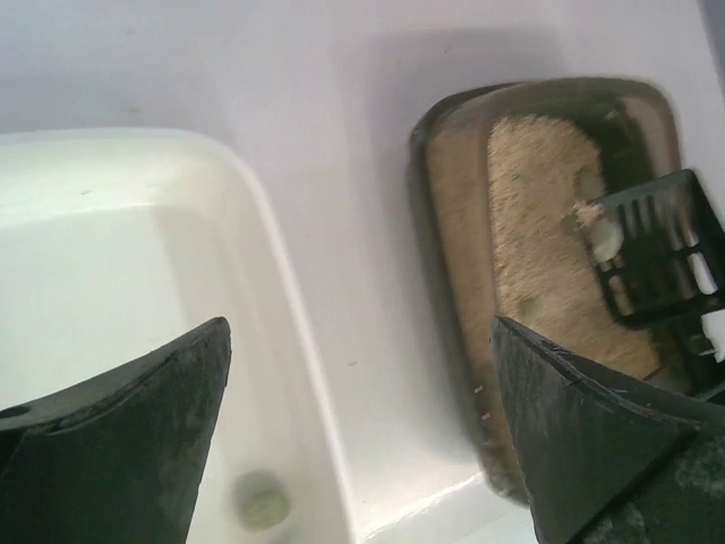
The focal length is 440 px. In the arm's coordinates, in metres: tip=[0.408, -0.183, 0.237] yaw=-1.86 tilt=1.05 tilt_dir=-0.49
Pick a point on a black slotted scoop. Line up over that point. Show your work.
Black slotted scoop: pixel (663, 278)
Spot straight below the gripper: (283, 331)
Offset right in the picture ≈ 0.313 m
Offset up in the picture ≈ 0.041 m
Picture right, in the arm's axes = (cos(yaw), sin(yaw)) = (cos(-1.86), sin(-1.86)) = (-0.285, -0.958)
Picture up, in the arm's axes = (-sin(yaw), cos(yaw)) = (0.958, -0.285)
Move = offset right × picture right + offset up × picture up = 0.313 × (-0.285, -0.958) + 0.041 × (0.958, -0.285) = (-0.050, -0.312) m
Goal = tip + move = (0.408, -0.183) + (-0.050, -0.312) = (0.358, -0.495) m
Distance to move = √((-0.050)² + (-0.312)²) = 0.316 m
Lined up before the move (within 0.02 m)? 0.316 ≥ 0.02, so no
